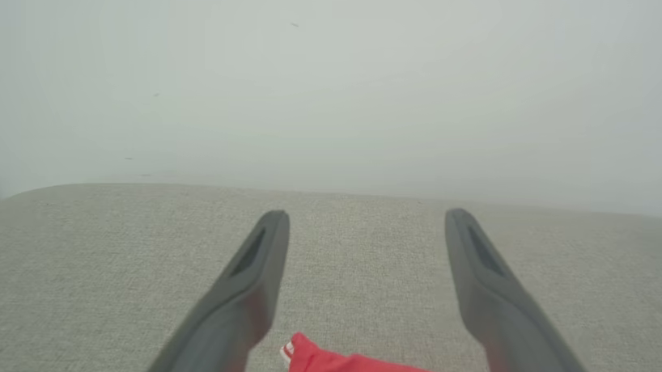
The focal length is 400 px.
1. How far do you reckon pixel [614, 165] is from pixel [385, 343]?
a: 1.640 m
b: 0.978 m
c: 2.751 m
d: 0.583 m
d
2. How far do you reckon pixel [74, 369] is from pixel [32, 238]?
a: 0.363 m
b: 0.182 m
b
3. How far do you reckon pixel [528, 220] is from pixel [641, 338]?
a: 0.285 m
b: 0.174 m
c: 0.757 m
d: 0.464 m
b
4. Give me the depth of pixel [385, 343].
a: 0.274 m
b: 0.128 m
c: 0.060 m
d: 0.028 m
a
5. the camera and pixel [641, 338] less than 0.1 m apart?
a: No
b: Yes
a
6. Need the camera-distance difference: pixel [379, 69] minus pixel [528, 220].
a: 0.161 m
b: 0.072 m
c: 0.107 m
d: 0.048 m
a
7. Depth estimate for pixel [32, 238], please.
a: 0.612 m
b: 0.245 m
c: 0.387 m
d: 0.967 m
c
